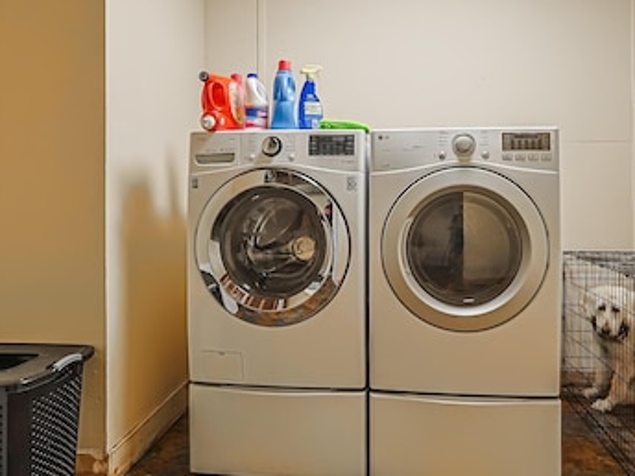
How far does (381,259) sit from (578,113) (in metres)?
1.50

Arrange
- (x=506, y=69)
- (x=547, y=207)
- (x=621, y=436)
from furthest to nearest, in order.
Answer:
(x=506, y=69)
(x=621, y=436)
(x=547, y=207)

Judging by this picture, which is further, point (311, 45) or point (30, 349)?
point (311, 45)

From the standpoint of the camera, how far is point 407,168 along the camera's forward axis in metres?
2.17

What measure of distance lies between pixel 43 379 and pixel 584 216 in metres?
2.41

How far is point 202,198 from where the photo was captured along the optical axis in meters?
2.28

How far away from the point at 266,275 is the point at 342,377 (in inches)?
16.8

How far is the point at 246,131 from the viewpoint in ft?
7.44

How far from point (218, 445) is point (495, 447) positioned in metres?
0.91

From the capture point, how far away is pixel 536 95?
3.10m

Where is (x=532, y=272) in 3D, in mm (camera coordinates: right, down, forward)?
(684, 107, 2102)

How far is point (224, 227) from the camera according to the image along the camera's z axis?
90.5 inches

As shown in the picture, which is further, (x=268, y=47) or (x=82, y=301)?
(x=268, y=47)

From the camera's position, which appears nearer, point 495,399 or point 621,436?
point 495,399

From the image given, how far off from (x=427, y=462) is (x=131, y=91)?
1613 millimetres

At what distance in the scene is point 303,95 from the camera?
8.06ft

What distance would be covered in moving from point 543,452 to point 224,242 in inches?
48.5

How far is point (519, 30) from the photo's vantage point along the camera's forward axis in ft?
10.1

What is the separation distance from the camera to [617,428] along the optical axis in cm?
263

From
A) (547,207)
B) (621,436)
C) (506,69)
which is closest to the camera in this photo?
(547,207)

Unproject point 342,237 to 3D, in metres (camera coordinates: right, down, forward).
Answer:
(0.08, -0.01, 2.21)

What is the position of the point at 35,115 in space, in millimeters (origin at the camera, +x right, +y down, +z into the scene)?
(-913, -403, 2224)

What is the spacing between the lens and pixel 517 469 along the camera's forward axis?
2.13 m
